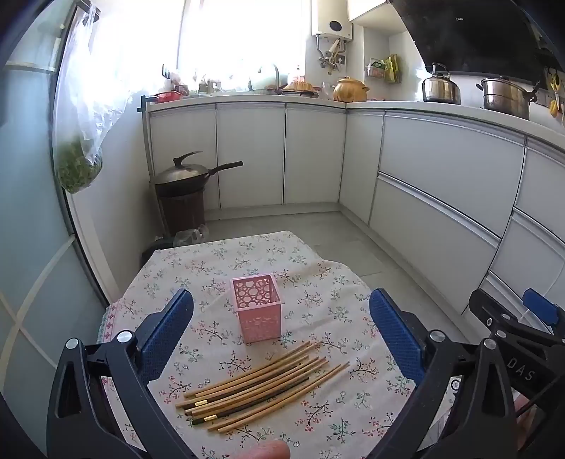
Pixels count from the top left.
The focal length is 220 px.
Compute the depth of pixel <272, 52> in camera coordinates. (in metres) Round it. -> around 1.38 m
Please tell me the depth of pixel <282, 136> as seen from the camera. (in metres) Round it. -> around 1.20 m
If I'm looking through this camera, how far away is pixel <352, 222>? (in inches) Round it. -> around 56 in
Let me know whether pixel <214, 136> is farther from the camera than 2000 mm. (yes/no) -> no
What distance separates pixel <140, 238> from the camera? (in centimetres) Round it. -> around 90 cm
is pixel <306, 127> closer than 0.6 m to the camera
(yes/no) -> no
